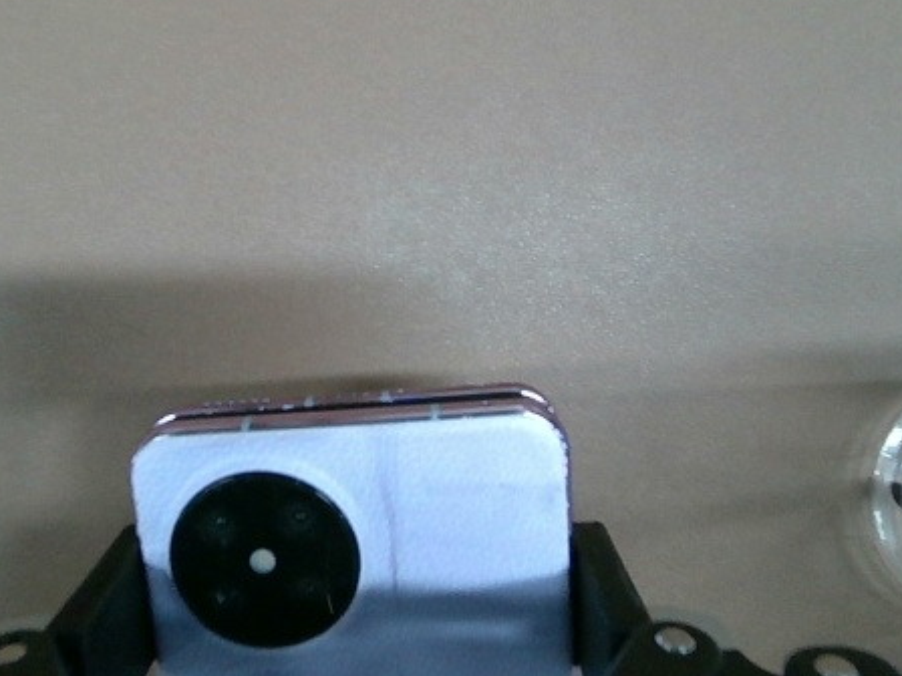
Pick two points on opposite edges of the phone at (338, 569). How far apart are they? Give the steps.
True span ≈ 7.1 cm
Opposite edges: (148, 575), (569, 562)
Apparent span = √((569 - 148)² + (575 - 562)²) = 421 px
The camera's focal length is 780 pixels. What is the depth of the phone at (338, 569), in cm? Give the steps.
Depth = focal length · true span / apparent span = 780 · 7.1 / 421 = 13.2 cm
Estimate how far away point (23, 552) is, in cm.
18.0
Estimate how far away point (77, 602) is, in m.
0.12
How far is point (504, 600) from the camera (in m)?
0.13
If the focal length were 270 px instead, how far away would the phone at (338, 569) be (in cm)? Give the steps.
Depth = focal length · true span / apparent span = 270 · 7.1 / 421 = 4.6 cm
